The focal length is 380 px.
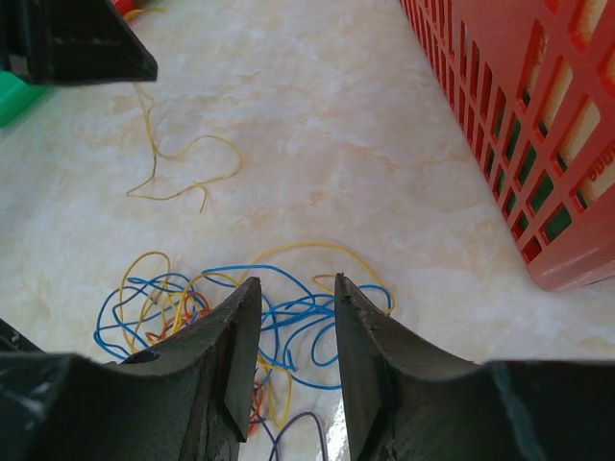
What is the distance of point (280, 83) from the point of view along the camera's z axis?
1.150 feet

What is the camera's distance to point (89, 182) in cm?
37.7

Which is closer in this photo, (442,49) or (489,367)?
(489,367)

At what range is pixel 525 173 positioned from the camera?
0.582 feet

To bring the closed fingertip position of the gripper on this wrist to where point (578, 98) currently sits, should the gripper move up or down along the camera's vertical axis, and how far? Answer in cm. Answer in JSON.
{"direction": "up", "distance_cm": 5.9}

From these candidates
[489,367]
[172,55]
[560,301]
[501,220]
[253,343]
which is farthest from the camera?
[172,55]

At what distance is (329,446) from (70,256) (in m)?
0.28

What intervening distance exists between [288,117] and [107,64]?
15.1cm

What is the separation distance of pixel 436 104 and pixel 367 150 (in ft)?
0.21

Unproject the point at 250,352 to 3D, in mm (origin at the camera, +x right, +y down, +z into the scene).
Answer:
(-17, 36, 112)

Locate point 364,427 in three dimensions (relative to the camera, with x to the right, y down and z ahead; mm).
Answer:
(12, 41, 80)

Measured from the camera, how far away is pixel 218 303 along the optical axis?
0.29m

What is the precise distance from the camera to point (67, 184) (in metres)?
0.39

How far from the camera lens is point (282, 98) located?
34.3 cm

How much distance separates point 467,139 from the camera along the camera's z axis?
25.7 centimetres

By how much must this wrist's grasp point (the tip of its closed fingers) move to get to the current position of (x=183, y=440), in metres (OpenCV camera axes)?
(-0.016, 0.012, -0.091)

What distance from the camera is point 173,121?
37.3cm

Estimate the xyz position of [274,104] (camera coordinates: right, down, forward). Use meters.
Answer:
(-0.030, -0.118, 0.343)

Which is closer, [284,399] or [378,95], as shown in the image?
[284,399]

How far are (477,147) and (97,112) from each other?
1.281 ft

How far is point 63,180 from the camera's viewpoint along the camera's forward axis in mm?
389

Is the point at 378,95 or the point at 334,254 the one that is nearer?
the point at 334,254

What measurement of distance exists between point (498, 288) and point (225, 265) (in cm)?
19.5

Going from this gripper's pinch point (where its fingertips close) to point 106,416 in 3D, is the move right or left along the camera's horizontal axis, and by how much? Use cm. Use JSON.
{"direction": "left", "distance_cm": 1.6}

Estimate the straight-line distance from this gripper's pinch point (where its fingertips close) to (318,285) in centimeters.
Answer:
12.3

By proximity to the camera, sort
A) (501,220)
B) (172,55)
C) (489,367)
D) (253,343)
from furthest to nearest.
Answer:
1. (172,55)
2. (501,220)
3. (253,343)
4. (489,367)

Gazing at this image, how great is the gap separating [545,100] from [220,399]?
0.14 meters
